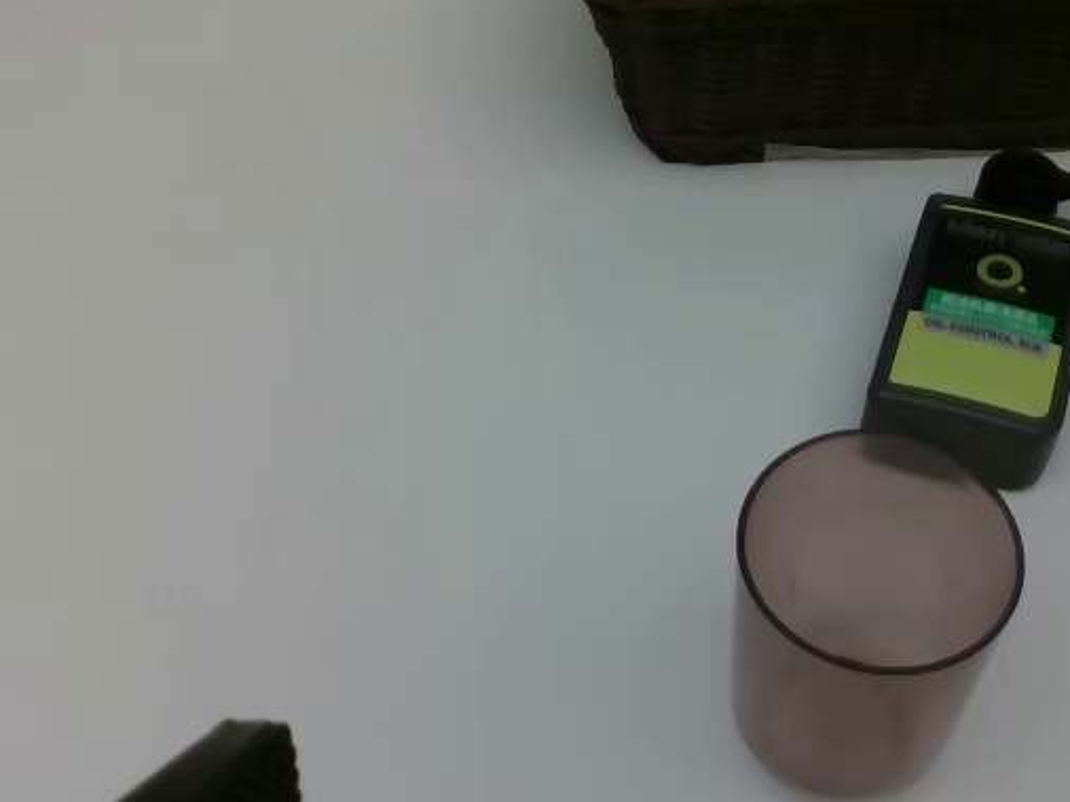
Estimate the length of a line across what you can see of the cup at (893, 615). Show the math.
Actual size: about 6.3 cm
Edges: (737, 610), (1008, 620)
Size in the image = sqrt((1008 - 737)^2 + (620 - 610)^2) = 271 px
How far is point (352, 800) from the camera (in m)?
0.375
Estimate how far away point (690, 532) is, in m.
0.431
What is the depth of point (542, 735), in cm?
38.8
